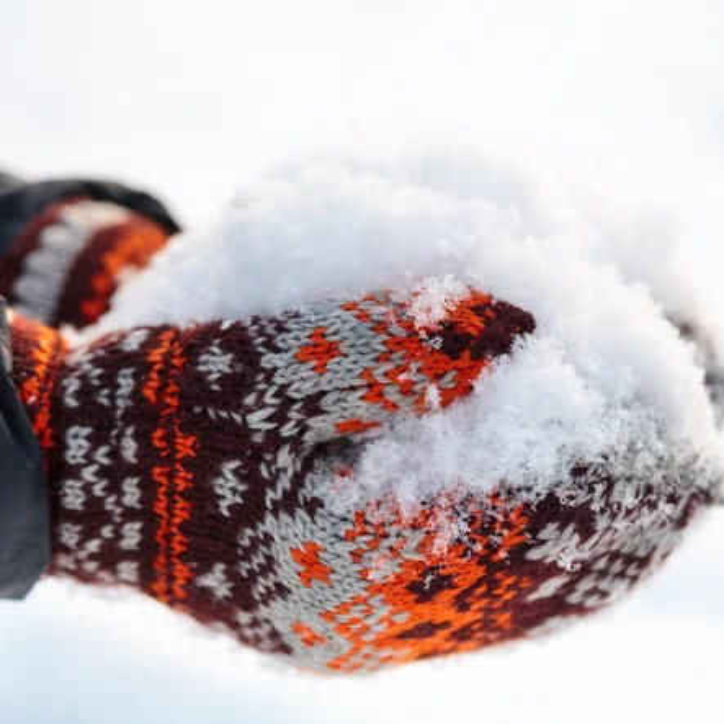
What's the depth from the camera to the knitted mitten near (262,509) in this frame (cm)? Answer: 46.9 cm.
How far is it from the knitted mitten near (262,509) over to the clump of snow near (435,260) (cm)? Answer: Close to 9.8 cm.
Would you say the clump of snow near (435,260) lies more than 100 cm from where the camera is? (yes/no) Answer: no
